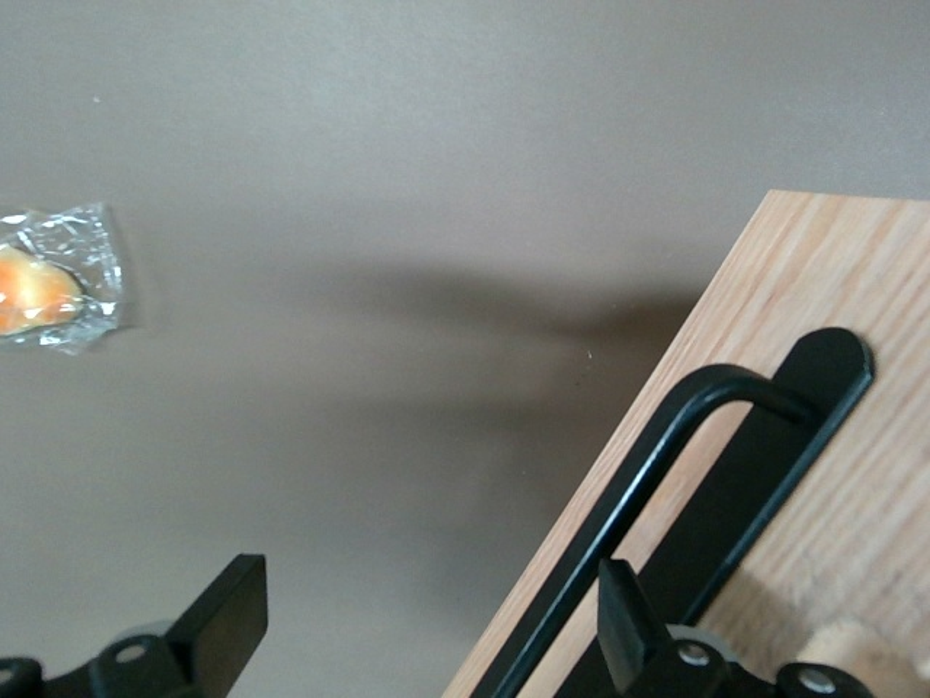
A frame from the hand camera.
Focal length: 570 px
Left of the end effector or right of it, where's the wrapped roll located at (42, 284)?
Left.
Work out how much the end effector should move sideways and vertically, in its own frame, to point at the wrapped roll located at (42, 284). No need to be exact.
Left: 25 centimeters and up: 7 centimeters.
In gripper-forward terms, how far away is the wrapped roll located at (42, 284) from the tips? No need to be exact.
20 centimeters.
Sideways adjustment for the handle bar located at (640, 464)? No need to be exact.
Right: 5 centimeters.
